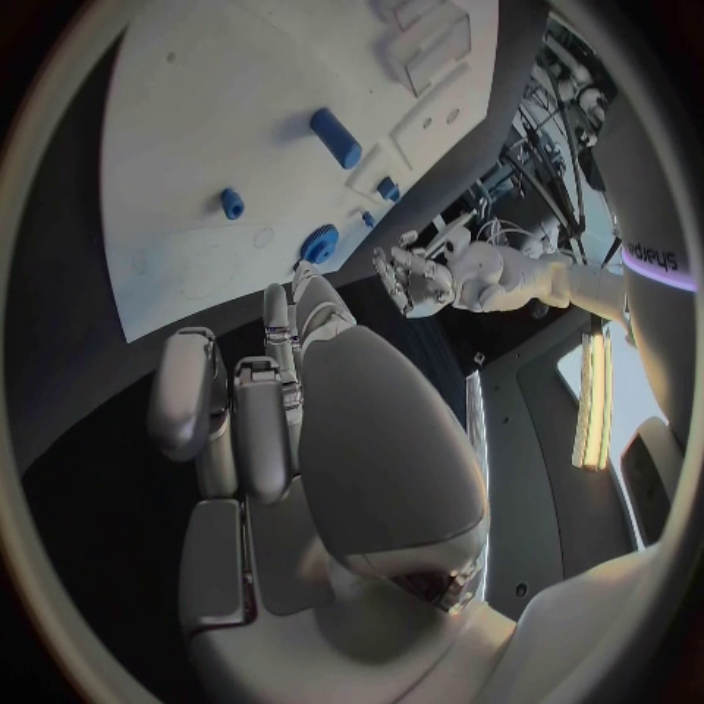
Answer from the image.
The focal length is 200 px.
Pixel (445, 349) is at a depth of eighty-eight inches.
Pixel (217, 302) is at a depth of eight inches.
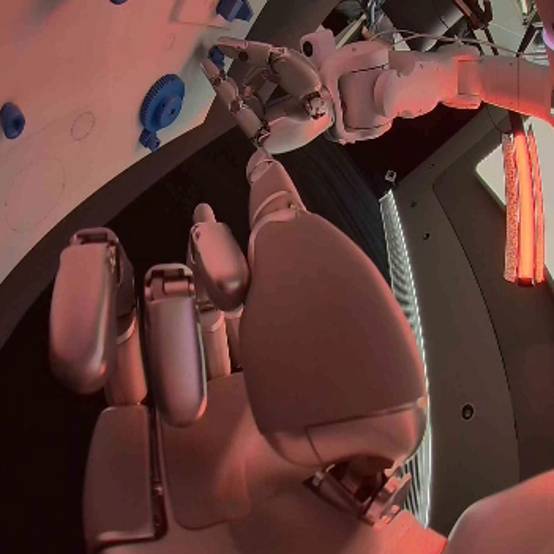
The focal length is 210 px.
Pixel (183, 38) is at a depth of six inches.
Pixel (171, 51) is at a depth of six inches.
